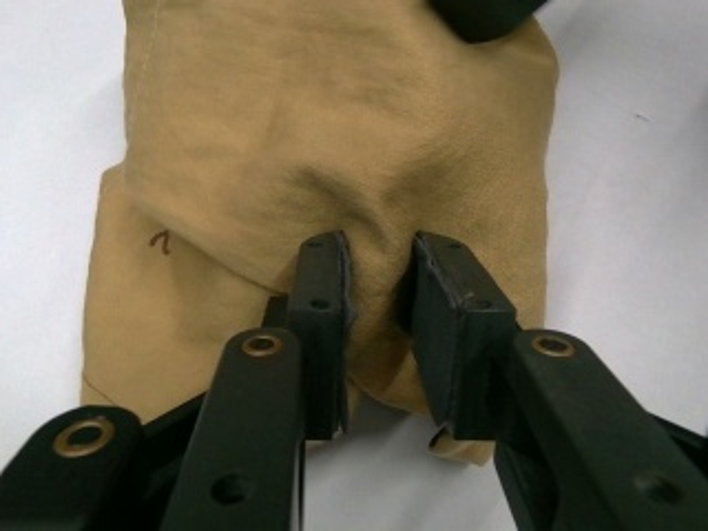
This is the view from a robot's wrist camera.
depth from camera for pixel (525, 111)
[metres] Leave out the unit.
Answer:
0.109
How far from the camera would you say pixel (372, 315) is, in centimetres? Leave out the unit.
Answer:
9.5
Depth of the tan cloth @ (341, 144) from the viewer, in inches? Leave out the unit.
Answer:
3.6
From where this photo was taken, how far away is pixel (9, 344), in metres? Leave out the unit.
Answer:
0.138
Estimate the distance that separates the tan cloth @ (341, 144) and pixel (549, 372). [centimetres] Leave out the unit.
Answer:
5.5
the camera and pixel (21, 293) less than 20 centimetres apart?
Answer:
yes
